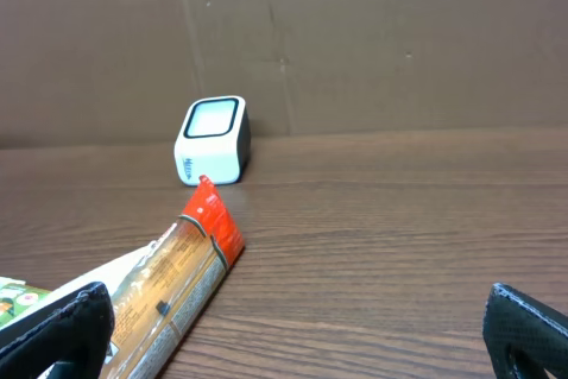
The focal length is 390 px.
If the green packet @ <18, 296> were pushed directly toward the centre of the photo, which way would it move in the image, right or left?
Answer:
right
If the image is given a quarter turn counterclockwise, would the long packet @ <169, 285> end up above or below the green packet @ <18, 296>?
Answer:
above
Imagine arms parked at each side of the frame. Which arm, left or right, would need to stretch more to reach the long packet @ <169, 285>?
Answer:
right
